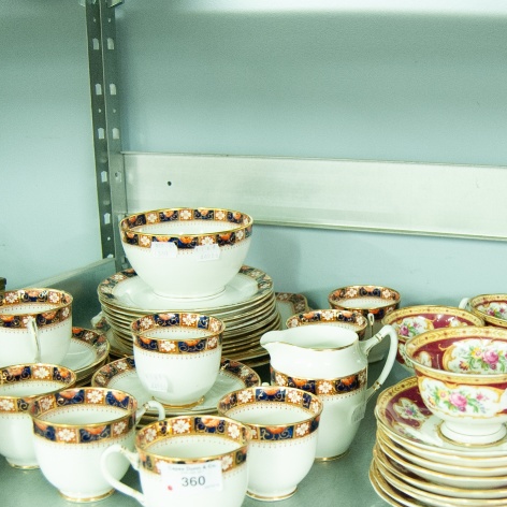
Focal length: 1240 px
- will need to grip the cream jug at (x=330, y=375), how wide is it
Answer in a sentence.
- The breadth of the cream jug at (x=330, y=375) is about 3.8in.
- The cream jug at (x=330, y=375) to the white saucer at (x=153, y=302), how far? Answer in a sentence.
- A straight line from the cream jug at (x=330, y=375) to the white saucer at (x=153, y=302) would be 8.0in long.
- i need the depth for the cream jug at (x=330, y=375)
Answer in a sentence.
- Along the camera's viewing axis, the cream jug at (x=330, y=375) is 36.1in out.
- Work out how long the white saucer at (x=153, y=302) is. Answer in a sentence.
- In the real world, the longest dimension of the white saucer at (x=153, y=302) is about 5.8in.
